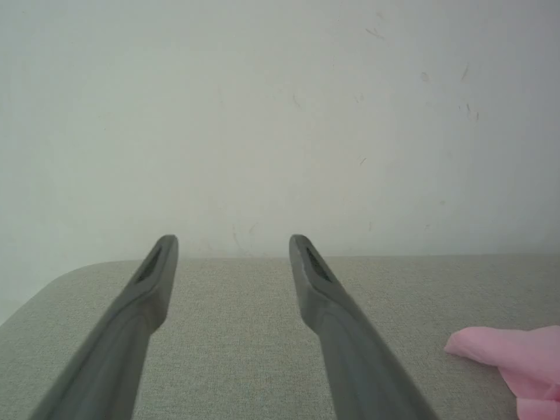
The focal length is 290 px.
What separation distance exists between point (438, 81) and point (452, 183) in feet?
0.601

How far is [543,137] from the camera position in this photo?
0.518m

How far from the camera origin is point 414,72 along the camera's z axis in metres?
0.464

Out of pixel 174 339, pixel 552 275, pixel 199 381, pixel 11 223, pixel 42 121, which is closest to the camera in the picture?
pixel 199 381

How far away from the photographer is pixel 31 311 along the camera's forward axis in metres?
0.350

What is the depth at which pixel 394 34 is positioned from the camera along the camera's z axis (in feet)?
1.447

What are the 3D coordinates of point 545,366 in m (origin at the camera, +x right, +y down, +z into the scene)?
(0.203, 0.119, 0.233)

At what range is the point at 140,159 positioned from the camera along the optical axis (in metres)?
0.509

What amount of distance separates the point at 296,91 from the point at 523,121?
1.252 ft

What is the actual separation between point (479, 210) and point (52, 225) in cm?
86.4

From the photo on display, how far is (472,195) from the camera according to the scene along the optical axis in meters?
0.559

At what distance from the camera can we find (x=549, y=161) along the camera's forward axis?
0.536 meters

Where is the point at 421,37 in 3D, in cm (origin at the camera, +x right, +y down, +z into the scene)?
(21.3, -26.1, 44.4)

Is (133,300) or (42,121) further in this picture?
(42,121)

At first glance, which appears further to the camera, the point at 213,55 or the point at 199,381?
the point at 213,55

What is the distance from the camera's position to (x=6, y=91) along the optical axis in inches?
17.47

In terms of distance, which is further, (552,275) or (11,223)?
(11,223)

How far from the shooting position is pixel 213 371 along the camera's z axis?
25.4 cm

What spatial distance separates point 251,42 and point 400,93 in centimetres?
25.2

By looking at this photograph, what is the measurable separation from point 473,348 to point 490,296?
125mm

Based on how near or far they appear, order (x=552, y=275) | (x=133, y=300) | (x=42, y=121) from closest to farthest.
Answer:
(x=133, y=300) → (x=552, y=275) → (x=42, y=121)

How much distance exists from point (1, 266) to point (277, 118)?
0.743 m

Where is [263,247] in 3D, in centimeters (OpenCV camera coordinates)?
(-3.6, 7.8, 59.9)
